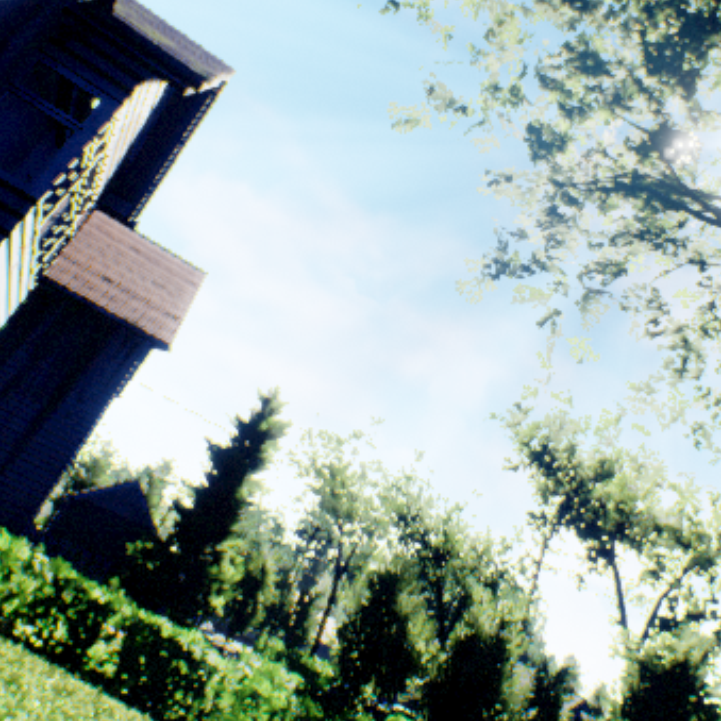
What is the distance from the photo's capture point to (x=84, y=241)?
23.1 metres

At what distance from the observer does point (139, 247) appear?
25386 mm

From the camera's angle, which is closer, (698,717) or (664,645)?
(698,717)

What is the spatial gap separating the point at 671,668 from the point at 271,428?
3137cm

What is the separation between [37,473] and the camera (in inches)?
770

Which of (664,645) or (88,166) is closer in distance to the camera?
(88,166)

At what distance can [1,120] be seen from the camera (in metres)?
12.2

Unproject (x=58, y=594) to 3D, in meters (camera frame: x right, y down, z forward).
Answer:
(-6.00, 4.49, 15.85)

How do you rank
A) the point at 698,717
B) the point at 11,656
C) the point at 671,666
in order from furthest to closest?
the point at 671,666
the point at 698,717
the point at 11,656

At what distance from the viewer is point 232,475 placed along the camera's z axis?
43189 millimetres

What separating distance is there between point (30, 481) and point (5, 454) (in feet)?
3.13

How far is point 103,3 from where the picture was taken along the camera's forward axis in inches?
312

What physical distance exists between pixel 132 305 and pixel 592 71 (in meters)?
15.2

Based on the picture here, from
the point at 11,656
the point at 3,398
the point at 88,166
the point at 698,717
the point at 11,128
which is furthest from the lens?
the point at 3,398

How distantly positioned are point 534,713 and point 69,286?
95.1 feet

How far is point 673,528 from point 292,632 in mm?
35771

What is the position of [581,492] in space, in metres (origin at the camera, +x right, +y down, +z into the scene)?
(13.54, 7.55, 41.84)

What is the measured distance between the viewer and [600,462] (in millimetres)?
36170

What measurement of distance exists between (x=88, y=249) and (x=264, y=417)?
23.4 meters

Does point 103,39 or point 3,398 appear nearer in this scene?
point 103,39

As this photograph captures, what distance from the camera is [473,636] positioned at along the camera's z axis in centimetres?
2269

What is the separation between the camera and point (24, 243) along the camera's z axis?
28.8ft

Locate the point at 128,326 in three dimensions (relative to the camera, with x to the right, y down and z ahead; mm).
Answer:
(-6481, -1222, 20491)
